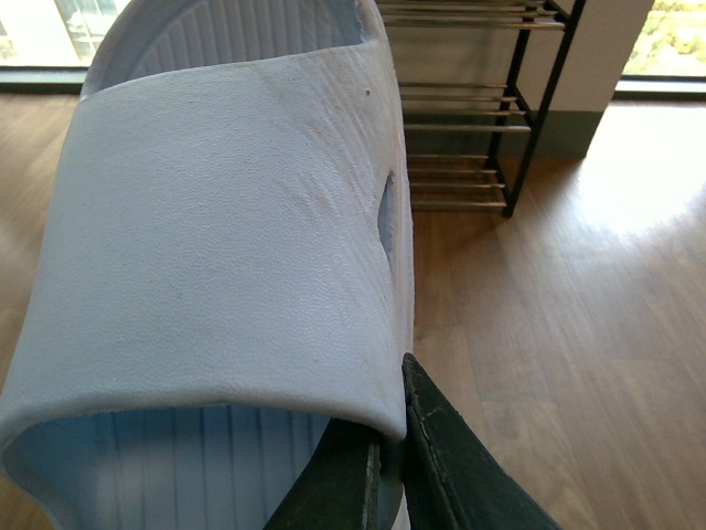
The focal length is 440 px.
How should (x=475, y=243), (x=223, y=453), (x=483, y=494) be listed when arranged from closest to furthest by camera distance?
(x=483, y=494) < (x=223, y=453) < (x=475, y=243)

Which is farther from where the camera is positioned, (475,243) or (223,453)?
(475,243)

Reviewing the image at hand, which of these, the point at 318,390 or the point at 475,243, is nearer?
the point at 318,390

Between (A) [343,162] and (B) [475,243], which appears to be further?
(B) [475,243]

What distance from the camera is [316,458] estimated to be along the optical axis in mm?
64

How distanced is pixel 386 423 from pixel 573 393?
63.2 centimetres

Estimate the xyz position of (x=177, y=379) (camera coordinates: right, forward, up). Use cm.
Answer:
(-2.5, 6.1, -1.5)

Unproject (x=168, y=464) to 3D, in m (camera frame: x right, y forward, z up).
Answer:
(-0.048, 0.114, -0.051)

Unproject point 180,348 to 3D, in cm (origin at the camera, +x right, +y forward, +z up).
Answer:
(-2.5, 6.3, -1.1)

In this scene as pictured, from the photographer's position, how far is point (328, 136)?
0.272 feet

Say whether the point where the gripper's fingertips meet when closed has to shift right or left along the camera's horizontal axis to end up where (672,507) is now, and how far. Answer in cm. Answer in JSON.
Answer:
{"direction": "right", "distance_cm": 36.6}

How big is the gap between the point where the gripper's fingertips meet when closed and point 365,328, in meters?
0.029

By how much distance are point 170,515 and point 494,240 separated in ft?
2.547

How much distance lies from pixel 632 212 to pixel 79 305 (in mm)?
1006

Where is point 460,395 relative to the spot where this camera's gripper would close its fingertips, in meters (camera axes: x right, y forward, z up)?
(0.139, 0.502, -0.150)

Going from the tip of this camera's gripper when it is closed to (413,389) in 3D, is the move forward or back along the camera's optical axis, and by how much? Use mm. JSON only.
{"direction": "back", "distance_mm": 24}

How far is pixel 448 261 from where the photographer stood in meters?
0.771

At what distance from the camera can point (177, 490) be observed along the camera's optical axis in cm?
11.4

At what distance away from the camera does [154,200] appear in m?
0.074

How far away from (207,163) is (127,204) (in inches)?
0.63

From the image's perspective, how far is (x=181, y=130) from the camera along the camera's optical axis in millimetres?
79

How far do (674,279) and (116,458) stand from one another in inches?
34.75

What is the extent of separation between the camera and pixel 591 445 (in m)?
0.556

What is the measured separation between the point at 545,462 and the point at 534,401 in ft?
0.272

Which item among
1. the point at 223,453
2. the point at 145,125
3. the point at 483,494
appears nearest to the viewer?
the point at 483,494

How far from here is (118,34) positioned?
11.2 centimetres

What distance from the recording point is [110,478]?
10.7cm
